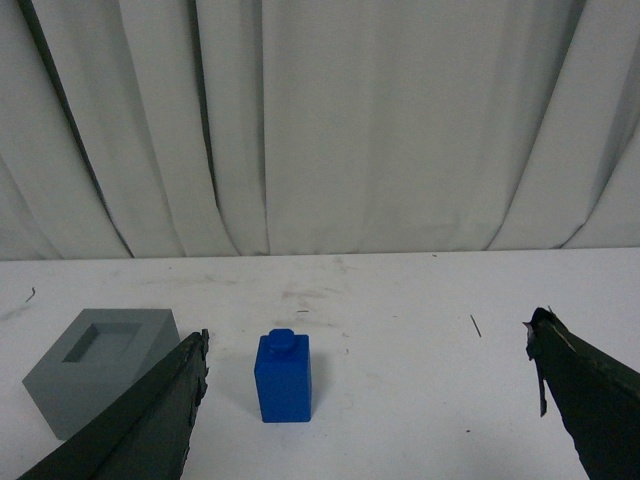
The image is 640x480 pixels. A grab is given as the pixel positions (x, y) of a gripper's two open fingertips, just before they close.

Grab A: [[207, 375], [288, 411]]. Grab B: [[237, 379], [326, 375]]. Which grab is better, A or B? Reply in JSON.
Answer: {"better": "B", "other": "misses"}

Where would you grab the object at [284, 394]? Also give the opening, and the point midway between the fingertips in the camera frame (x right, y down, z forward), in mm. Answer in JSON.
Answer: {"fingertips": [[246, 363], [321, 362]], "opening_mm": 67, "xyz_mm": [-33, 105, 355]}

